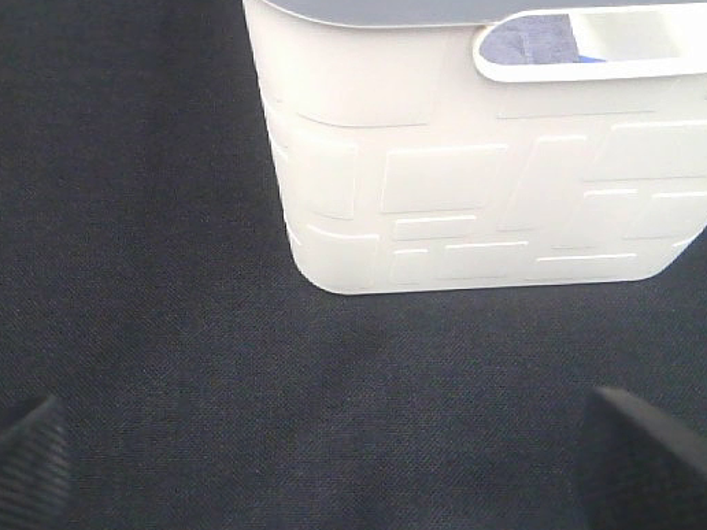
greater camera distance (point x=158, y=106, point x=54, y=349): Point x=158, y=106
camera depth of point x=32, y=92: 462 millimetres
camera-to-point x=465, y=48 distance: 233 millimetres
camera range to point x=681, y=167: 311 millimetres
camera depth of point x=355, y=371: 367 millimetres
depth of point x=337, y=289: 388 millimetres
